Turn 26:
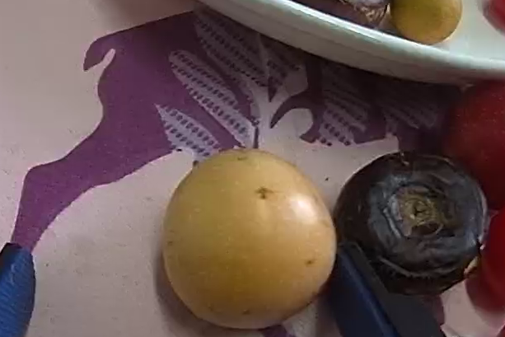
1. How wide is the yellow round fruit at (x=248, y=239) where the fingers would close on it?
38 millimeters.
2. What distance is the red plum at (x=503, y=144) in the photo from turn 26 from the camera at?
120 millimeters.
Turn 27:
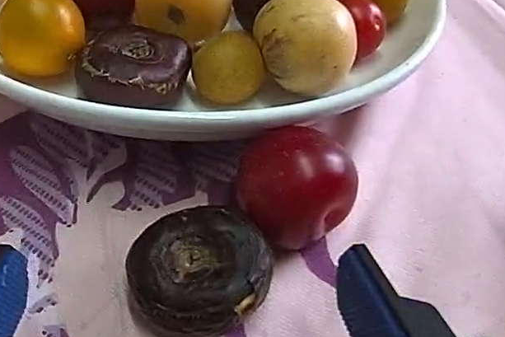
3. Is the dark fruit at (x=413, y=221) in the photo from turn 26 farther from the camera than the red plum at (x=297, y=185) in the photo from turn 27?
No.
